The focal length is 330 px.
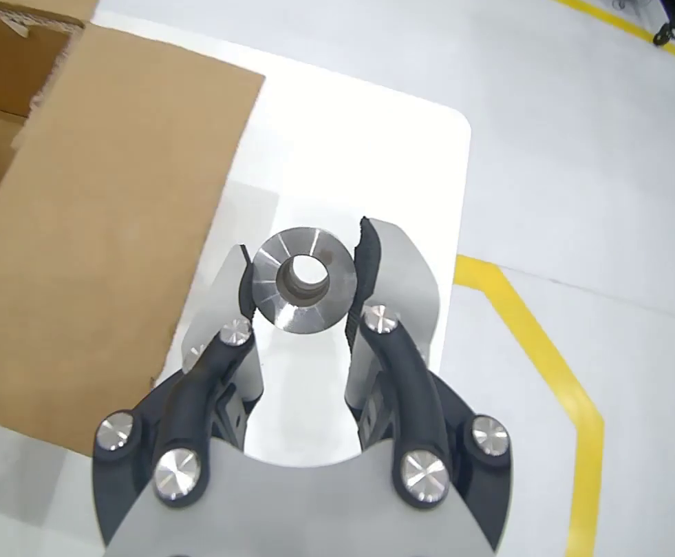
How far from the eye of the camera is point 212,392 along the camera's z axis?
7.5 cm

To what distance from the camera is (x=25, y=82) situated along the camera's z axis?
23.0 cm

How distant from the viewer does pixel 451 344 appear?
0.970 meters

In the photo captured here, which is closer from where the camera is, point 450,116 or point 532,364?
point 450,116

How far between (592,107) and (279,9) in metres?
1.386

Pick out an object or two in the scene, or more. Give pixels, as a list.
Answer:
- shiny metal ring [303,281]

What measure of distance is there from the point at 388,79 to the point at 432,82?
18.0cm

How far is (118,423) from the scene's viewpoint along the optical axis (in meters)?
0.070

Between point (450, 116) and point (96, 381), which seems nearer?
point (96, 381)

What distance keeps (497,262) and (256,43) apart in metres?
1.145

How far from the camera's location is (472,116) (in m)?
1.203

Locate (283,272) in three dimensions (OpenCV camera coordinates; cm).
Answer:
(-2.0, -0.2, 11.5)

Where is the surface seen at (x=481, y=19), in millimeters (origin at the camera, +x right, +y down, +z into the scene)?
(647, -1145, 1325)

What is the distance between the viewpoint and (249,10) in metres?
1.115

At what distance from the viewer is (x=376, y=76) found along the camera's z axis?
1162 mm

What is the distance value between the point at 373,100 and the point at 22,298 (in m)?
0.394

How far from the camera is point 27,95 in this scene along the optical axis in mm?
250

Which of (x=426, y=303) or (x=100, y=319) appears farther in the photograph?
(x=100, y=319)
